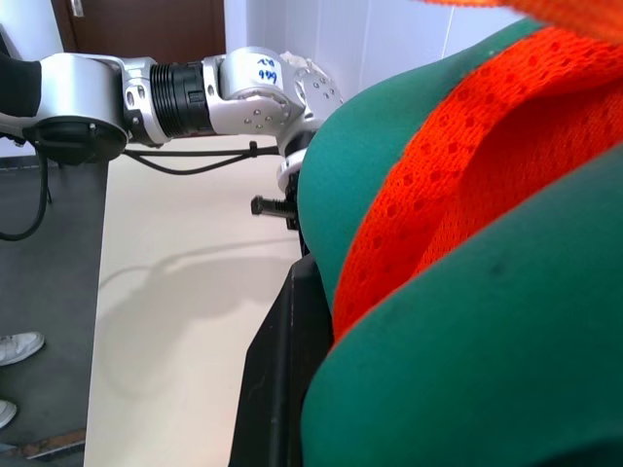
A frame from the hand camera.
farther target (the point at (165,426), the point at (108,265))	point at (108,265)
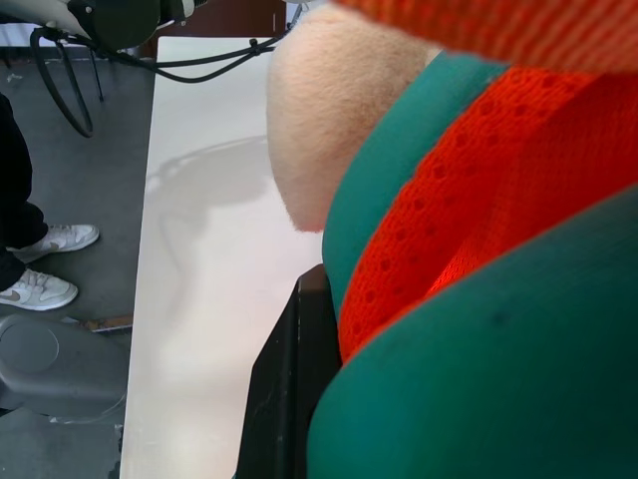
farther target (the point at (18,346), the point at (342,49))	point at (18,346)
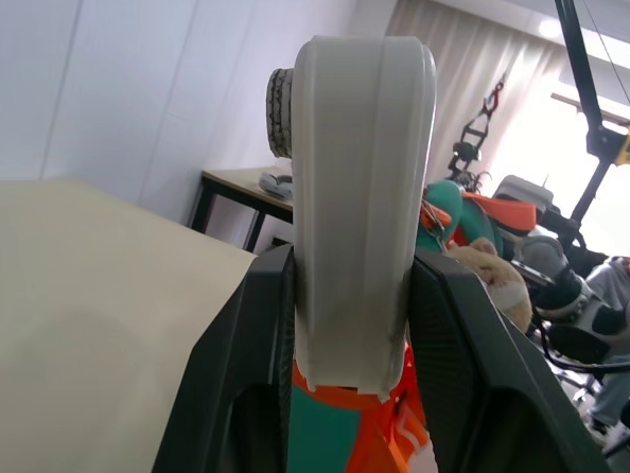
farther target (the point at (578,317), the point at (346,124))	point at (578,317)
